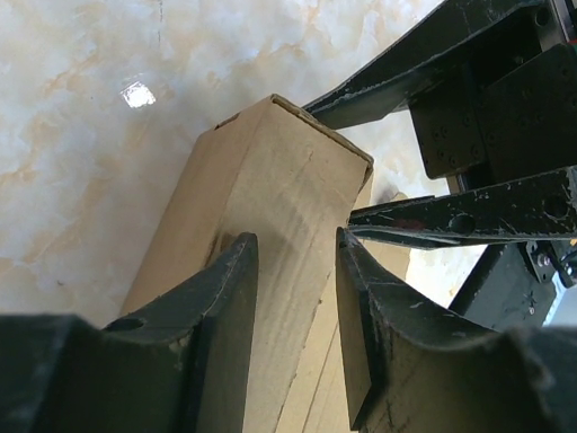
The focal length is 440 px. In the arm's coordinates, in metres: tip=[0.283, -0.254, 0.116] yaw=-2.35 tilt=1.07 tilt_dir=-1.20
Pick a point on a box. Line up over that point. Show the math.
Box: at (272, 174)
Where the gripper would land: (278, 240)
Gap right in the image ~ -0.002 m
Gap up in the image ~ 0.023 m
Image right, in the arm's axes = (cos(yaw), sin(yaw)) = (cos(-2.35), sin(-2.35)) = (-0.703, -0.711)
Image up, in the arm's axes = (-sin(yaw), cos(yaw)) = (0.711, -0.703)
Move = gap right * image right + gap up * image up = -0.002 * (-0.703, -0.711) + 0.023 * (0.711, -0.703) = (0.018, -0.015) m
New position = tip + move = (0.283, -0.254) + (0.018, -0.015) = (0.301, -0.269) m
Length of the move = sqrt(0.018**2 + (-0.015)**2) = 0.023 m
Lined up to begin with (within 0.02 m)? 0.023 >= 0.02, so no
